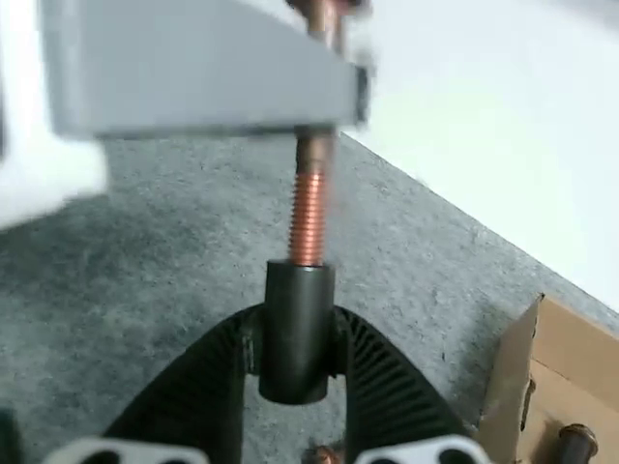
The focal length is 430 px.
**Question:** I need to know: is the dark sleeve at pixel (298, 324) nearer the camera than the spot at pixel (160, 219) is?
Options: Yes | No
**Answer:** Yes

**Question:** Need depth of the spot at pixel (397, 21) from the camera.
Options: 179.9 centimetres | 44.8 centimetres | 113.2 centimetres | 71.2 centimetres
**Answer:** 44.8 centimetres

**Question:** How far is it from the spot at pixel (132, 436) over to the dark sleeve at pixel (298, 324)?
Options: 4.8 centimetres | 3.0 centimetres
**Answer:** 4.8 centimetres

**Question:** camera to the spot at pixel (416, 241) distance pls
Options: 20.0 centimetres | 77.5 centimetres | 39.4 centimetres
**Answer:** 39.4 centimetres

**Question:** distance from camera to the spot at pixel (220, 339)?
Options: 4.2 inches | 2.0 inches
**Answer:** 4.2 inches

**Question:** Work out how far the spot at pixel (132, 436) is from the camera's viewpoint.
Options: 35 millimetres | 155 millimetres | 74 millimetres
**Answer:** 74 millimetres

